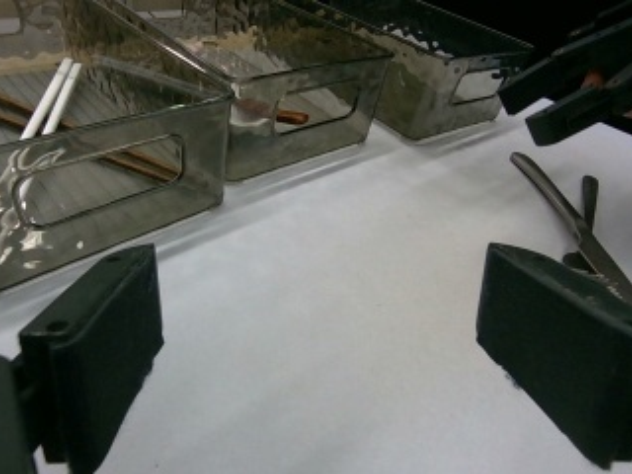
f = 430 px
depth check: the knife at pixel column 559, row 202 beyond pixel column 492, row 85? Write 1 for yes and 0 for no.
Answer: 0
